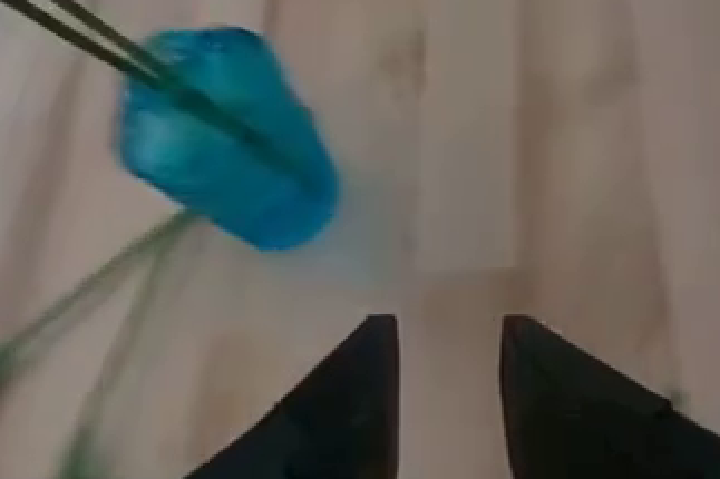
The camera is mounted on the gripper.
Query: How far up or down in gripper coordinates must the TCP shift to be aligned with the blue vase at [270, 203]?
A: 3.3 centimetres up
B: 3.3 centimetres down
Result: B
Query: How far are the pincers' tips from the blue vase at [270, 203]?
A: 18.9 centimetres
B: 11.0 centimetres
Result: A
